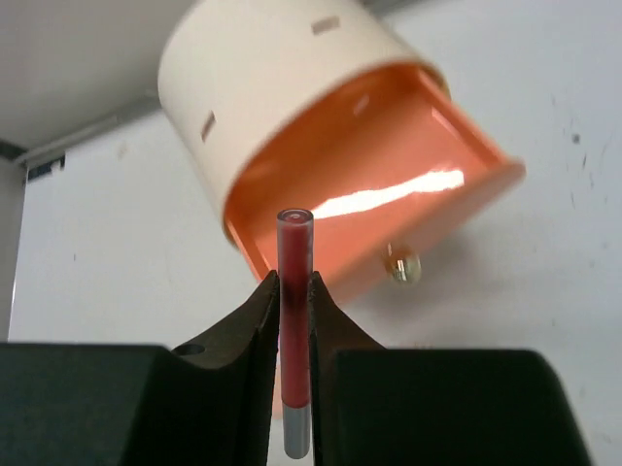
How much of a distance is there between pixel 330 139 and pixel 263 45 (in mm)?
88

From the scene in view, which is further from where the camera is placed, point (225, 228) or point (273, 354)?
point (225, 228)

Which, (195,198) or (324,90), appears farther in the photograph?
(195,198)

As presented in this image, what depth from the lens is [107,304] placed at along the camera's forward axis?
61.7 cm

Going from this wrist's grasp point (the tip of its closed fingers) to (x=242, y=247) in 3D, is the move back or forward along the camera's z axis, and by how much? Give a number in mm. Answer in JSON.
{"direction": "forward", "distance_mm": 147}

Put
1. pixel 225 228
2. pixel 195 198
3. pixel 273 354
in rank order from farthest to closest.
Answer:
pixel 195 198 → pixel 225 228 → pixel 273 354

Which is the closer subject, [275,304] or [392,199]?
[275,304]

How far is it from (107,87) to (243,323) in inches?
29.28

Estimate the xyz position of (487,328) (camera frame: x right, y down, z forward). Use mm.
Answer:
(186, 95, 400)

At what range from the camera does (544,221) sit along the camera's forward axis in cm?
40.3

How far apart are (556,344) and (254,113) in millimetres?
359

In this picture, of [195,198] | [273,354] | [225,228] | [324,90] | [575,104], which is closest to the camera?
[273,354]

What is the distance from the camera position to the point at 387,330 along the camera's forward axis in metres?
0.439

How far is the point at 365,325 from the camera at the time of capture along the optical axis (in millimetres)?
449

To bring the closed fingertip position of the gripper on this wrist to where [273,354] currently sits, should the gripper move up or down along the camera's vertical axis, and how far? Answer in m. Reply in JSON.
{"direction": "down", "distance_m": 0.019}

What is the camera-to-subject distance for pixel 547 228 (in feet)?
1.314

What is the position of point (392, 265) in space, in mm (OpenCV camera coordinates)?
(52, 17, 244)

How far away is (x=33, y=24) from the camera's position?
55.1 centimetres

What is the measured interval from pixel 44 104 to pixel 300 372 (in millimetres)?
795

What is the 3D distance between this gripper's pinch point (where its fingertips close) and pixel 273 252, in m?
0.165

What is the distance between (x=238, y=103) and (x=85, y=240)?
1.788 feet

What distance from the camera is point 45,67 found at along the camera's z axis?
2.045 ft

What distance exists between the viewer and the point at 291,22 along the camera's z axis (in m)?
0.277

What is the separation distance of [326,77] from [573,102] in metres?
0.334

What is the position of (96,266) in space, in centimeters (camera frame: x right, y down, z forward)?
(-36.8, 4.8, 64.8)

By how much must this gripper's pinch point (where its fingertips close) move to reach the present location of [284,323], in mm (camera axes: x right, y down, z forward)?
(-4, 17, 1)

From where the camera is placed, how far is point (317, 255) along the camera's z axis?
0.299 m
